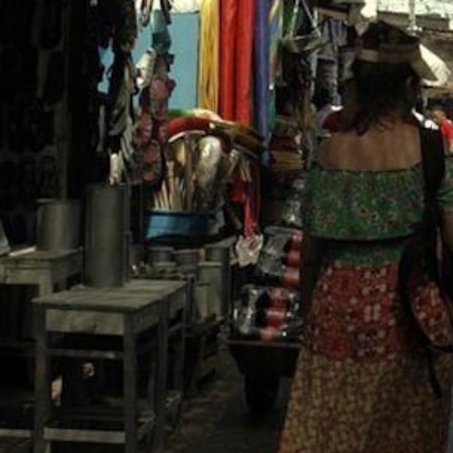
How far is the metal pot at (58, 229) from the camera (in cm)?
662.1
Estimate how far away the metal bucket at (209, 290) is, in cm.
775.0
